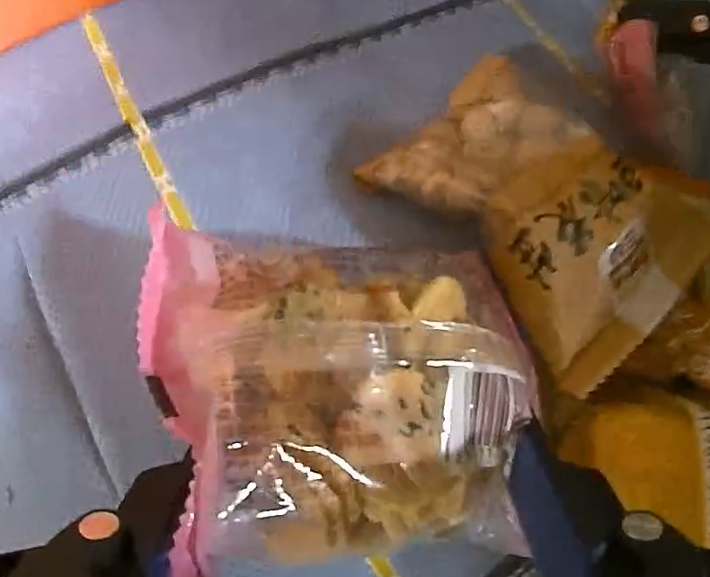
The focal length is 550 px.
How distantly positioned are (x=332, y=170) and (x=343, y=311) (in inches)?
2.37

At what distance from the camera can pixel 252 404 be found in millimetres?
100

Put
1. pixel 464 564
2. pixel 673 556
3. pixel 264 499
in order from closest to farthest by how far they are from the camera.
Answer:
pixel 673 556, pixel 264 499, pixel 464 564

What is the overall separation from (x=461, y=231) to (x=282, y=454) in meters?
0.09

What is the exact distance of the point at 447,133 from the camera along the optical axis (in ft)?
0.49

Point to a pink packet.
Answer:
(639, 75)

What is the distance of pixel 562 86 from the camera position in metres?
0.18

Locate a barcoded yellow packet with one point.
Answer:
(691, 463)

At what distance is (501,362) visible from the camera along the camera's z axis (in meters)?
0.11

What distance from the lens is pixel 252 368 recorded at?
4.02 inches

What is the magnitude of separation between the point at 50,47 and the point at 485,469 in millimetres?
180

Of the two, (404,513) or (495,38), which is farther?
(495,38)

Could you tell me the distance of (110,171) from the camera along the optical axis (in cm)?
14.3

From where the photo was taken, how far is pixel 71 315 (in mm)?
128

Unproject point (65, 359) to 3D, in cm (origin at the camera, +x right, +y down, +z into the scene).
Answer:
(-7.3, 1.8, 12.5)

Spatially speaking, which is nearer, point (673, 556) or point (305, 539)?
point (673, 556)

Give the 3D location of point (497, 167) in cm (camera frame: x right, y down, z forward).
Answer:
(3.8, -3.2, 14.1)

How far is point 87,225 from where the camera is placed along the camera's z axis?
137 millimetres

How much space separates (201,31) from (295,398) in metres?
0.13
